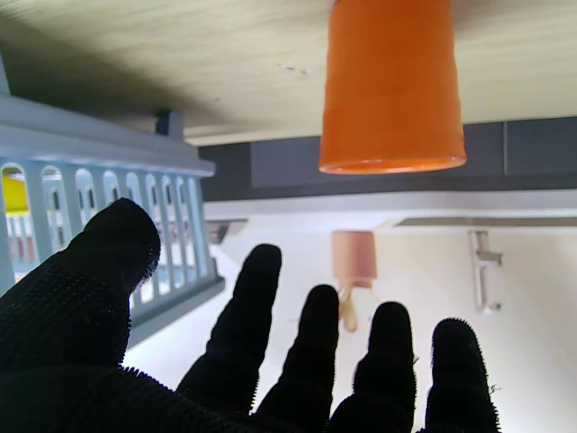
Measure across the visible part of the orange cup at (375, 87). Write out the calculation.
Physical span ≈ 5.8 cm
Edges: (324, 87), (458, 87)
Apparent span = 458 − 324 = 134 px
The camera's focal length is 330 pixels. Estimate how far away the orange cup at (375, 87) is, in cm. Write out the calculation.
Distance from the camera = focal length × physical span / apparent span = 330 × 5.8 / 134 = 14.3 cm
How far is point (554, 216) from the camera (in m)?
0.424
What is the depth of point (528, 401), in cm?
42.2
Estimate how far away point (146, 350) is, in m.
0.649
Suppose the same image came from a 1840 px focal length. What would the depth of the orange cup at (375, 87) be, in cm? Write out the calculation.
Distance from the camera = focal length × physical span / apparent span = 1840 × 5.8 / 134 = 79.6 cm
